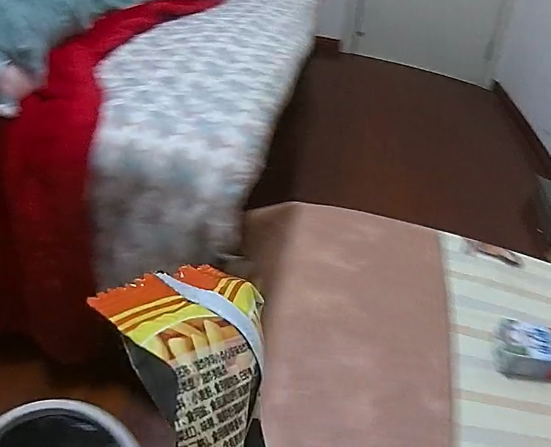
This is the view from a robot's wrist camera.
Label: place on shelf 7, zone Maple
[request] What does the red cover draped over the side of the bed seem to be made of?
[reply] Soft fabric
[request] Need to know how much deeper the surface at column 550, row 202 is than the bed at column 67, row 112. Answer in cm. Answer in JSON.
[reply] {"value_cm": 79.9}
[request] Estimate depth: the surface at column 519, row 359. Answer in cm. Answer in JSON.
[reply] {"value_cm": 40.9}
[request] Please tell me the depth of the surface at column 468, row 398 as seen from the camera. Answer in cm. Answer in JSON.
[reply] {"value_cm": 39.6}
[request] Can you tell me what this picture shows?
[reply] A crinkled snack packet with fries pictured on it is in the foreground of a bedroom, with a bed on the left, a covered table on the right and a door at the back.
[request] At what distance from the camera does the table at column 352, row 346 appear in cm? Answer in JSON.
[reply] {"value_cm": 42.9}
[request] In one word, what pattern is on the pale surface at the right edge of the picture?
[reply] Stripes
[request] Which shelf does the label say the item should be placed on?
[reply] The label says it should go on shelf 7.
